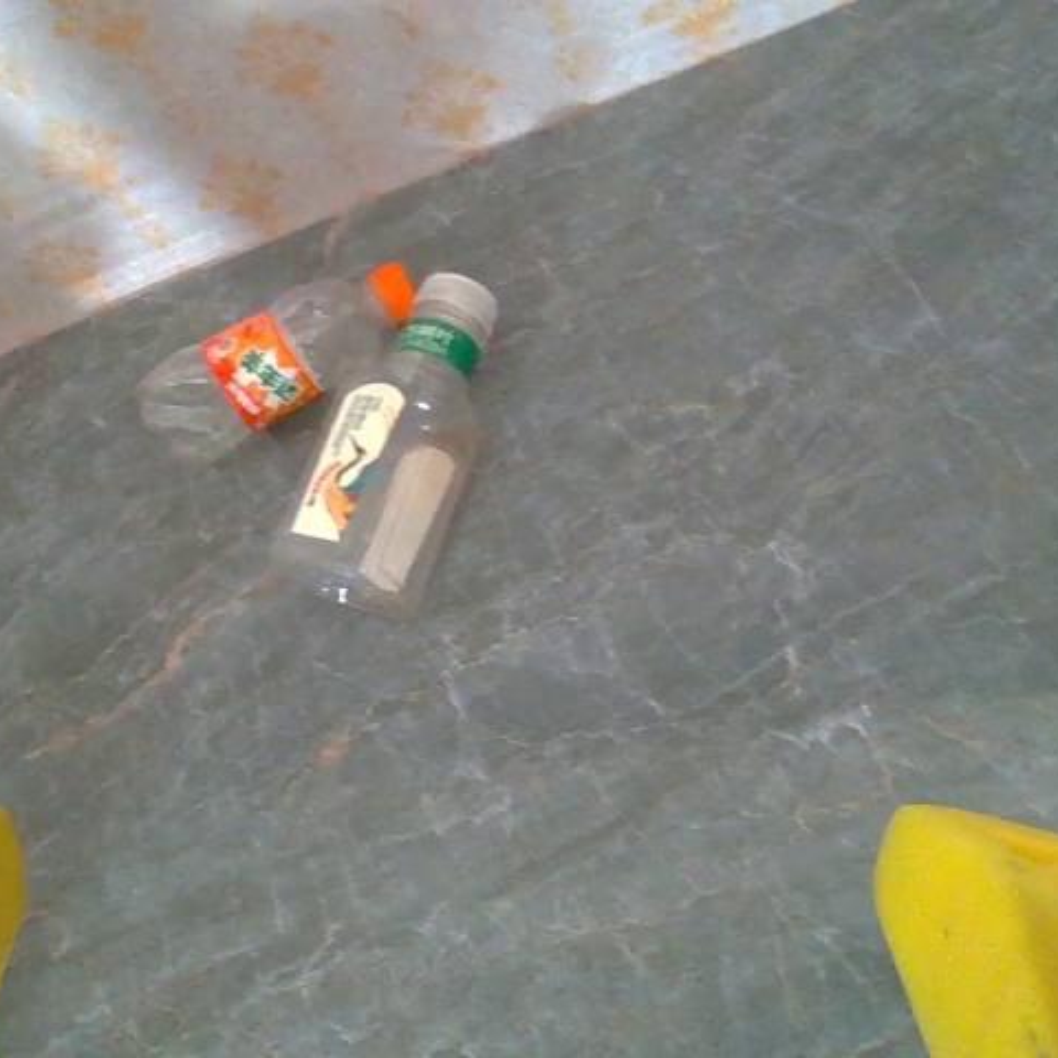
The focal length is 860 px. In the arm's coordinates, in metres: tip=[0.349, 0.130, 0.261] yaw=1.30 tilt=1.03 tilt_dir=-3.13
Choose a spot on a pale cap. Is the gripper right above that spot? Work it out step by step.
Pale cap: pixel (459, 305)
Going straight down, the gripper lands at: (751, 950)
Gap right in the picture ≈ -0.079 m
Gap up in the picture ≈ 0.275 m
Picture right, in the arm's axes = (cos(yaw), sin(yaw)) = (cos(1.30), sin(1.30)) = (0.267, 0.964)
Picture up, in the arm's axes = (-sin(yaw), cos(yaw)) = (-0.964, 0.267)
Move = gap right × picture right + gap up × picture up = -0.079 × (0.267, 0.964) + 0.275 × (-0.964, 0.267) = (-0.286, -0.003) m
New position = tip + move = (0.349, 0.130) + (-0.286, -0.003) = (0.063, 0.127) m
Distance to move = √((-0.286)² + (-0.003)²) = 0.286 m
Lined up (within 0.02 m)? 0.286 ≥ 0.02, so no
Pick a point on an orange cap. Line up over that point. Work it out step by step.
Orange cap: pixel (393, 292)
Going straight down, the gripper lands at: (751, 950)
Gap right in the picture ≈ -0.123 m
Gap up in the picture ≈ 0.312 m
Picture right, in the arm's axes = (cos(yaw), sin(yaw)) = (cos(1.30), sin(1.30)) = (0.267, 0.964)
Picture up, in the arm's axes = (-sin(yaw), cos(yaw)) = (-0.964, 0.267)
Move = gap right × picture right + gap up × picture up = -0.123 × (0.267, 0.964) + 0.312 × (-0.964, 0.267) = (-0.334, -0.035) m
New position = tip + move = (0.349, 0.130) + (-0.334, -0.035) = (0.015, 0.095) m
Distance to move = √((-0.334)² + (-0.035)²) = 0.336 m
Lined up to begin with (within 0.02 m)? 0.336 ≥ 0.02, so no
